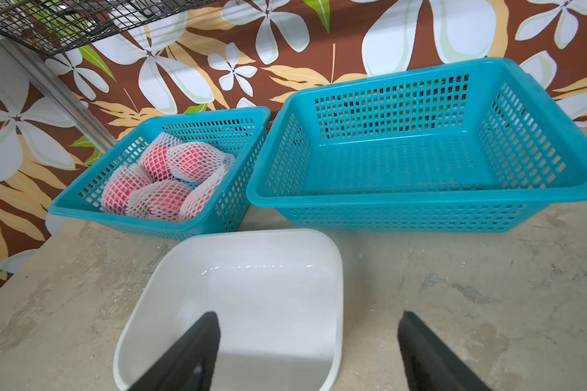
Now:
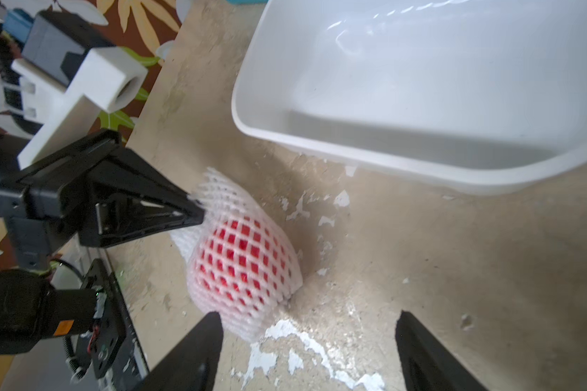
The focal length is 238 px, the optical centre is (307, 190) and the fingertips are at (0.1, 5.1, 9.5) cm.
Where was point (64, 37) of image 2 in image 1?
out of view
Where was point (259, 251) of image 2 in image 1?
out of view
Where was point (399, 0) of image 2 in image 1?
[252, 261]
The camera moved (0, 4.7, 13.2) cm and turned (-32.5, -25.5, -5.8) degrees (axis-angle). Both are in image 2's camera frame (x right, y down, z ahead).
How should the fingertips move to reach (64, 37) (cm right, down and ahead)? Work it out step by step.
In image 1: out of view, so can't triangulate
Estimated depth ≈ 12.9 cm
Right of the camera ≈ -13.2 cm
Down from the camera ≈ -7.7 cm
From the fingertips = (right, down, depth) - fingertips = (-13.2, -7.7, 12.9) - (0.1, 5.1, 9.5) = (-13.3, -12.8, 3.4) cm
Between the fingers? no
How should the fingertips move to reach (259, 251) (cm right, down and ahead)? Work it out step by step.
In image 1: out of view, so can't triangulate
Estimated depth ≈ 16.9 cm
Right of the camera ≈ -3.4 cm
Down from the camera ≈ 4.1 cm
From the fingertips = (right, down, depth) - fingertips = (-3.4, 4.1, 16.9) - (0.1, 5.1, 9.5) = (-3.5, -1.0, 7.4) cm
Between the fingers? no
